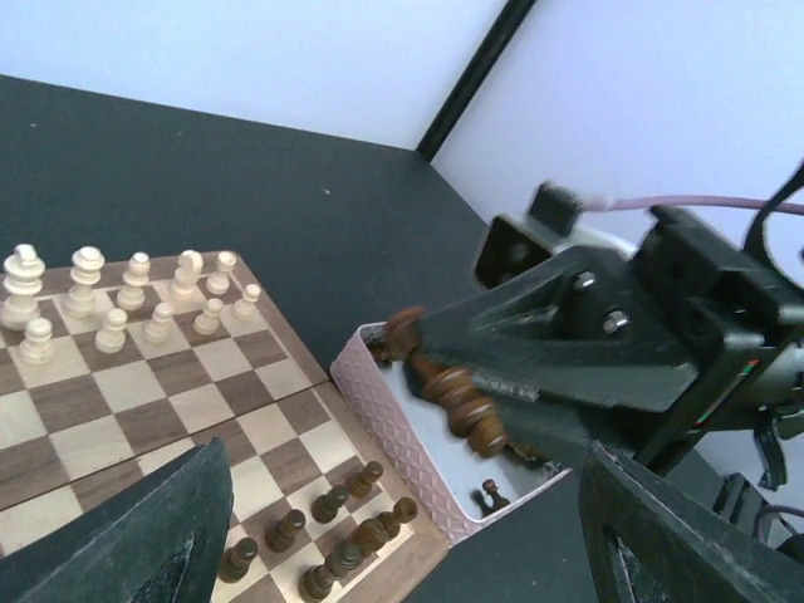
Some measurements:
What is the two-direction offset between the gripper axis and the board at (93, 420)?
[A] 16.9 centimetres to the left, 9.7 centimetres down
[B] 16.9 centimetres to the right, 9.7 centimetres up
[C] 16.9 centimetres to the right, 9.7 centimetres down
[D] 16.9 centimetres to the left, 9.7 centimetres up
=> [A] 16.9 centimetres to the left, 9.7 centimetres down
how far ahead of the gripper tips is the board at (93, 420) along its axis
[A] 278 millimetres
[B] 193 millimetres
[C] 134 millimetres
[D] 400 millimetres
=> [C] 134 millimetres
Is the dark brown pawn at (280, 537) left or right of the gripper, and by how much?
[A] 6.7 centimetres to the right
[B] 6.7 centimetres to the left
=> [B] 6.7 centimetres to the left
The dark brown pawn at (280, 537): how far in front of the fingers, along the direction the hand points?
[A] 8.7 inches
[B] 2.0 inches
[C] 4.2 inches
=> [C] 4.2 inches
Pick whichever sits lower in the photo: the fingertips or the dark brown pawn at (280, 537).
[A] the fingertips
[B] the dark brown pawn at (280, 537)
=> [B] the dark brown pawn at (280, 537)
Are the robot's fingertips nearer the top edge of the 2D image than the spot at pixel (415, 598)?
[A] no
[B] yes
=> [B] yes
